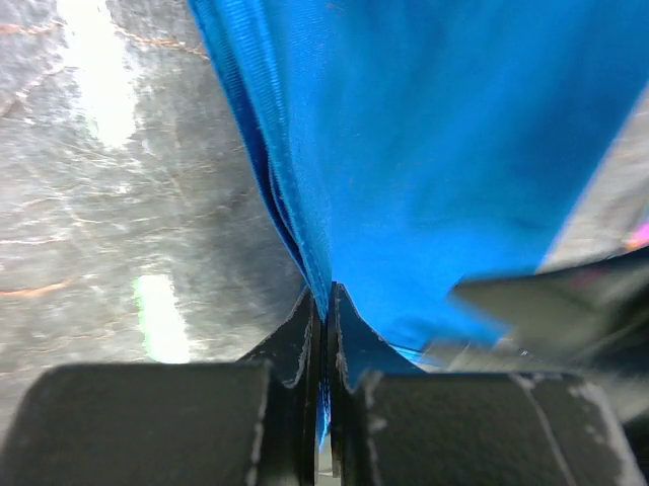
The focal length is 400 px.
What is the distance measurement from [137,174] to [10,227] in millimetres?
59

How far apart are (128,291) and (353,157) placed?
134mm

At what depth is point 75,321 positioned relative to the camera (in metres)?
0.207

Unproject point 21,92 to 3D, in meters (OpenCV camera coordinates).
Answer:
(-0.111, -0.055, 0.141)

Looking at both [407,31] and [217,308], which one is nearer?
[407,31]

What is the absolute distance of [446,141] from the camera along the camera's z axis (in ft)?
0.646

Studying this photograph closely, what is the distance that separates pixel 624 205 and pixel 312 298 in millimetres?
253

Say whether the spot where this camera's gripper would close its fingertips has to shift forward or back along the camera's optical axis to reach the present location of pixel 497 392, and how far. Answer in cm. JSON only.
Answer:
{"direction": "back", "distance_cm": 11.7}

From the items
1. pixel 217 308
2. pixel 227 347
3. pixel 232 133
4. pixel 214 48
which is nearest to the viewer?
pixel 214 48

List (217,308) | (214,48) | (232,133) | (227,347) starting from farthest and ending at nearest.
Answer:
(227,347) → (217,308) → (232,133) → (214,48)

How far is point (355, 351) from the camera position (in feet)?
0.283

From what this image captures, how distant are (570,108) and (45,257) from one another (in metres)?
0.269

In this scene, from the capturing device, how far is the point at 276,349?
8.7cm

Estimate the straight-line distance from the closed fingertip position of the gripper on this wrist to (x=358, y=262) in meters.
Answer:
0.086

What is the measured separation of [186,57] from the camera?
0.148 metres

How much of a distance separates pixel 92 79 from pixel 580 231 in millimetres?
294

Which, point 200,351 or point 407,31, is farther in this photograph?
point 200,351

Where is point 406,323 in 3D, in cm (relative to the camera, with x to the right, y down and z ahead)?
(5.3, 5.5, 27.8)

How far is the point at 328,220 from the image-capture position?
20.6 cm

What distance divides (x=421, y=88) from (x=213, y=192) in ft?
0.347

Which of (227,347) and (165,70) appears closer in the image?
(165,70)

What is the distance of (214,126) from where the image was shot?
16.6 centimetres

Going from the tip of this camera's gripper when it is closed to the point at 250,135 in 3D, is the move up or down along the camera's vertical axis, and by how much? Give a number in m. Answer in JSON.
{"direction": "up", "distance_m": 0.064}

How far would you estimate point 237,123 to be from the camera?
162mm

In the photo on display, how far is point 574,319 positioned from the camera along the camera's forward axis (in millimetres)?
171

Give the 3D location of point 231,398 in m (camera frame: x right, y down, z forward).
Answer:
(-0.008, 0.013, 0.032)

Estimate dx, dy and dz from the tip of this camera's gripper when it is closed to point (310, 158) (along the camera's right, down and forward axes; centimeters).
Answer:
(-0.7, -5.7, 2.8)
